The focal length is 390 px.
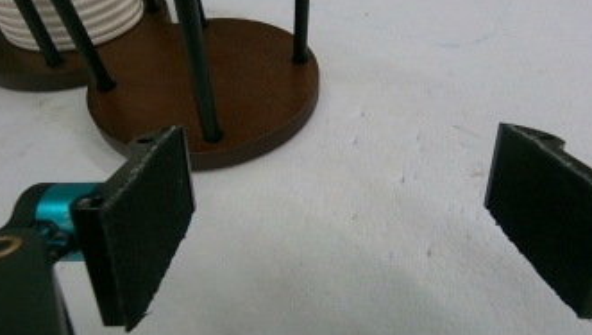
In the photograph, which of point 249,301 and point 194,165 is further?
point 194,165

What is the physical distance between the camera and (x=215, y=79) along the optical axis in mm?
178

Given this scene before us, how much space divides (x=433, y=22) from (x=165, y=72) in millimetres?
154

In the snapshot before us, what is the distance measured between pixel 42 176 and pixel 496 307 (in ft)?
0.56

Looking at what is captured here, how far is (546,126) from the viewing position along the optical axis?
0.17 m

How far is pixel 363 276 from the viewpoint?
0.402 feet

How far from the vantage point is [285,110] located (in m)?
0.16

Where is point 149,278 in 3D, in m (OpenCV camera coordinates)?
(-0.027, 0.021, 0.072)

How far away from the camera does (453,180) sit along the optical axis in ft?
0.48

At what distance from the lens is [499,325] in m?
0.11

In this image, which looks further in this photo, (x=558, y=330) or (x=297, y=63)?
(x=297, y=63)

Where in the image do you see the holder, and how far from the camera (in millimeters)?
[206, 88], 134 millimeters

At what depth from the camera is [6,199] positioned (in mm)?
150

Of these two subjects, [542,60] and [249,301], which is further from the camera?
[542,60]

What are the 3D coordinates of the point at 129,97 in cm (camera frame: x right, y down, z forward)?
(-7.3, -3.1, 17.2)

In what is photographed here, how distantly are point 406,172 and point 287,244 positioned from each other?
2.20 inches

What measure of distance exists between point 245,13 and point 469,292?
0.20m

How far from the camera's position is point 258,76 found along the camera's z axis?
179 mm
